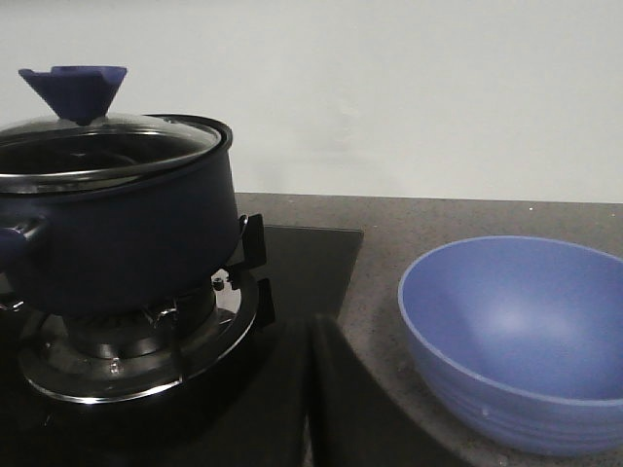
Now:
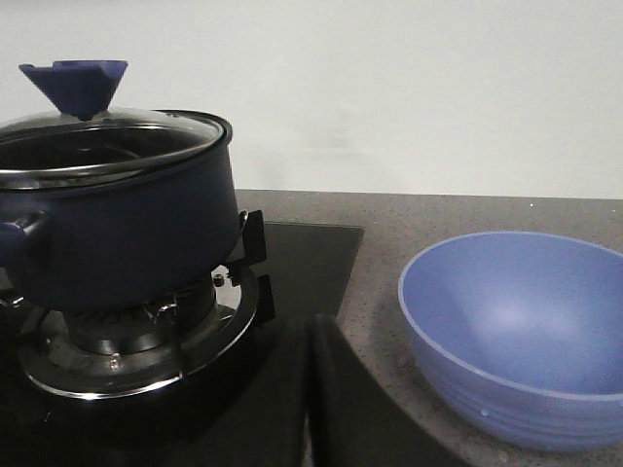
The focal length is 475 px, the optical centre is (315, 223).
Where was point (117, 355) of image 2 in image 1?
[117, 359]
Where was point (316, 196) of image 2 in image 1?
[316, 199]
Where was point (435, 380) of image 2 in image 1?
[435, 385]
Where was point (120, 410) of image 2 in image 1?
[119, 414]
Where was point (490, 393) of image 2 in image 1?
[490, 399]
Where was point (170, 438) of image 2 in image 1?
[170, 443]
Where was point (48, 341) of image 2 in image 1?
[48, 345]
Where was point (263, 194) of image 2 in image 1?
[263, 197]
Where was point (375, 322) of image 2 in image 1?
[375, 326]
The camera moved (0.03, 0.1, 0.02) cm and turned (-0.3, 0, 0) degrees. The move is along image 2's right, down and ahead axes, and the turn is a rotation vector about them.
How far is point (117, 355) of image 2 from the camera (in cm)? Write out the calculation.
In image 1: (117, 359)
Lens distortion: small
With the camera's turn undone = (117, 359) rotated by (0.3, 0, 0) degrees = (117, 356)
Shift in y = 356 - 355 = 1 px, too small to triangulate
Depth ≈ 33.0 cm
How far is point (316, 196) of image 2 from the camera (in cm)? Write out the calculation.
In image 1: (316, 199)
Lens distortion: small
With the camera's turn undone = (316, 199) rotated by (0.3, 0, 0) degrees = (316, 197)
Shift in y = 197 - 196 = 1 px, too small to triangulate
Depth ≈ 59.8 cm
